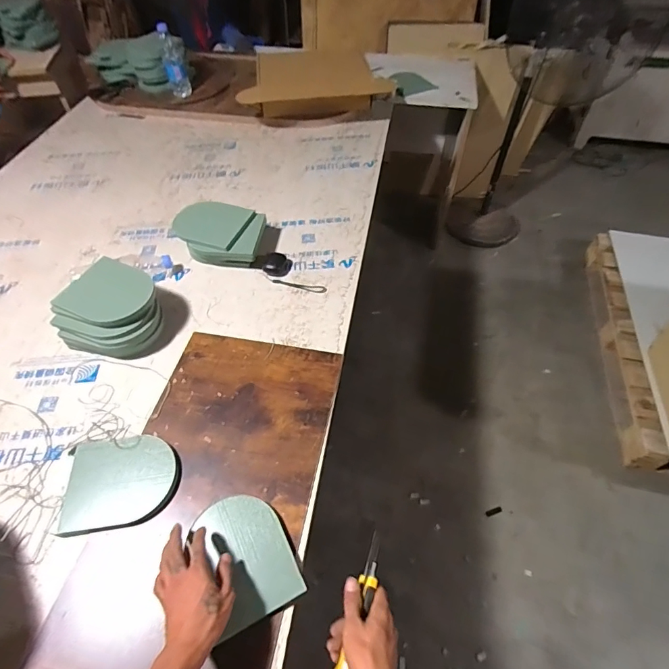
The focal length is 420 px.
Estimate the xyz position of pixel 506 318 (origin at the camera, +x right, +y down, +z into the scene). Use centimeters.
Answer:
(79.6, -7.4, 193.1)

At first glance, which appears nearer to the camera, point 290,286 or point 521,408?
point 290,286

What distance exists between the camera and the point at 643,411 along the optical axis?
1.575 metres

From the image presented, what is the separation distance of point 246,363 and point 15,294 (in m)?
0.580

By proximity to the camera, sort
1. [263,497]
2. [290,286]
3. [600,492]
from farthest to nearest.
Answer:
[600,492], [290,286], [263,497]

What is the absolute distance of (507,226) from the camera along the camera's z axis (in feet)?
7.612

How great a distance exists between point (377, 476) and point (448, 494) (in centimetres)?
25.6

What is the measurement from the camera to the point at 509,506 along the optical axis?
4.768 feet

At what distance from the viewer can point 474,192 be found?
2.272 meters

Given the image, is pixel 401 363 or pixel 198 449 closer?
pixel 198 449

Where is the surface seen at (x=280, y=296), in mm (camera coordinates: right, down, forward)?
(-121, -86, 940)

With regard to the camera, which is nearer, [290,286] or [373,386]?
[290,286]

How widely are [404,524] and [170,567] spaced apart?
1.063 metres

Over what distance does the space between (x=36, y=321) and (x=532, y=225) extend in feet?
7.372

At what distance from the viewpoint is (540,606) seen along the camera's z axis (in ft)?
4.362

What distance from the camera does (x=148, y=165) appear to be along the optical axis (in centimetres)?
124.9

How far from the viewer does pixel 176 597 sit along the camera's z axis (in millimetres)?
517

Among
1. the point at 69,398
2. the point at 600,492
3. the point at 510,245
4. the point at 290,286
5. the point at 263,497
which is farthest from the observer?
the point at 510,245

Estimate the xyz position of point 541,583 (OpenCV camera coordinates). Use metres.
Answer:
(0.684, 0.823, 1.378)

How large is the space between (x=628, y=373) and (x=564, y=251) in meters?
0.803

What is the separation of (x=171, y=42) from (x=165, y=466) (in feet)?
4.495

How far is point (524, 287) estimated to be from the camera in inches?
80.11

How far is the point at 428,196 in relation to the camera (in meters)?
2.449
